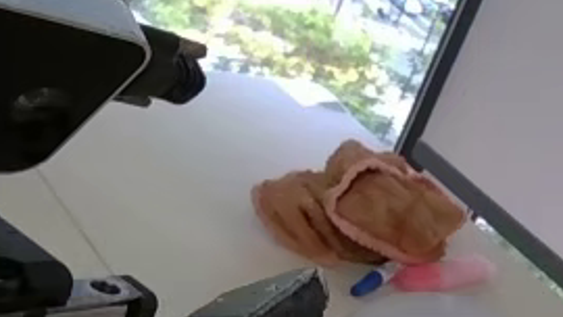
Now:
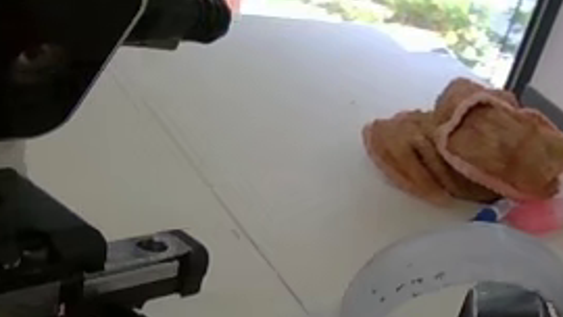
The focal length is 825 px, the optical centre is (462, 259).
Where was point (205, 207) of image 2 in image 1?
[81, 258]
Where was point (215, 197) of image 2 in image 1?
[98, 255]
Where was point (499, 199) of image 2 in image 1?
[386, 261]
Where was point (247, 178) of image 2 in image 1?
[132, 234]
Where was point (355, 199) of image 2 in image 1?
[244, 256]
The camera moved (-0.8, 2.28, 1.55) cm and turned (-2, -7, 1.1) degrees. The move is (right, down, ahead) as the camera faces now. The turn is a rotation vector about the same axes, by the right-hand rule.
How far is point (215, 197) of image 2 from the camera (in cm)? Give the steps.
Match in image 1: (98, 255)
Lens distortion: small
Corrected for the turn = (98, 255) rotated by (2, 7, -1.1) degrees = (212, 233)
Shift in y = 233 - 197 = 36 px
Pixels from centre = 233 - 259 = -26 px
Depth = (focal length * move down - pixels from centre * move ahead) / shift = (825 * 2.28 - (-26) * 1.55) / 36 = (1881 - (-40.3)) / 36 = 1921.3 / 36 = 53.4 cm
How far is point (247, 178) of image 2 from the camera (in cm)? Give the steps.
Match in image 1: (132, 234)
Lens distortion: small
Corrected for the turn = (132, 234) rotated by (2, 7, -1.1) degrees = (243, 212)
Shift in y = 212 - 178 = 34 px
Pixels from centre = 212 - 259 = -47 px
Depth = (focal length * move down - pixels from centre * move ahead) / shift = (825 * 2.28 - (-47) * 1.55) / 34 = (1881 - (-72.85)) / 34 = 1953.85 / 34 = 57.5 cm
